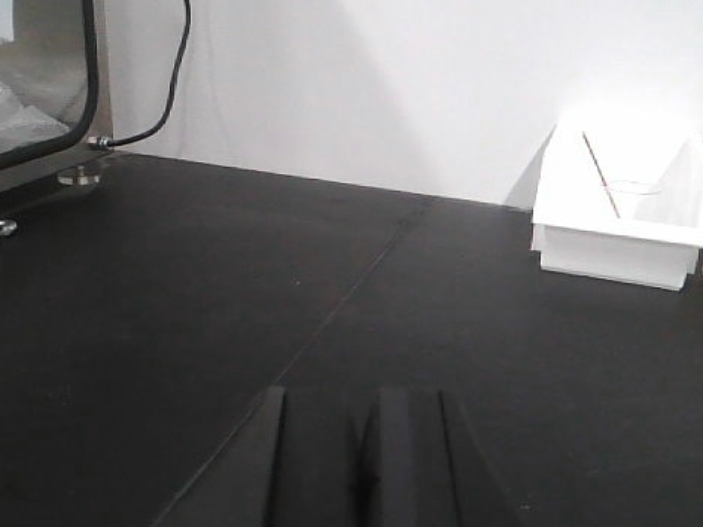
Operator: Is it the case that the spot at pixel <587, 384> is closer to the camera than the spot at pixel <58, 143>? Write 1 for yes and 0 for no.
Robot: 1
Operator: Is it the case that the spot at pixel <215, 17> is closer to the camera than the spot at pixel <262, 252>? Write 1 for yes and 0 for no.
Robot: 0
Operator: Is it the case that the spot at pixel <255, 277> is closer to the camera than the spot at pixel <203, 232>? Write 1 for yes and 0 for no.
Robot: 1
Operator: what is distance of the spot at pixel <630, 167> to the camera
Measure in inches.
Robot: About 33.2 inches.
Operator: Let me check the distance from the spot at pixel <58, 143> to the spot at pixel <630, 167>. Measure in inches.
Robot: About 25.2 inches.
Operator: Distance, the spot at pixel <587, 384> to the spot at pixel <215, 17> in inches?
Robot: About 26.8 inches.
